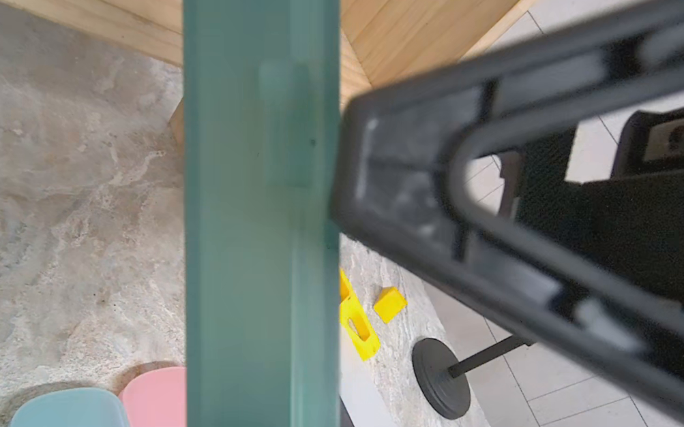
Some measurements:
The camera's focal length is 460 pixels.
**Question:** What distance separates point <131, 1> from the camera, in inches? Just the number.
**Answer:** 7.7

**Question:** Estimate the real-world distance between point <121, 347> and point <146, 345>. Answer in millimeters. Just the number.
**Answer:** 21

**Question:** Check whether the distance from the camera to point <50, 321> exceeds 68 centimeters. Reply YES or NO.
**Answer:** NO.

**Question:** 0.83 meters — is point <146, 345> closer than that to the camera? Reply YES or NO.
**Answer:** YES.

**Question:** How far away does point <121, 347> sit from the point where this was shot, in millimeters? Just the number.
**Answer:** 318

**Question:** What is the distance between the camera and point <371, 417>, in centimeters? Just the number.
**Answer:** 47.9

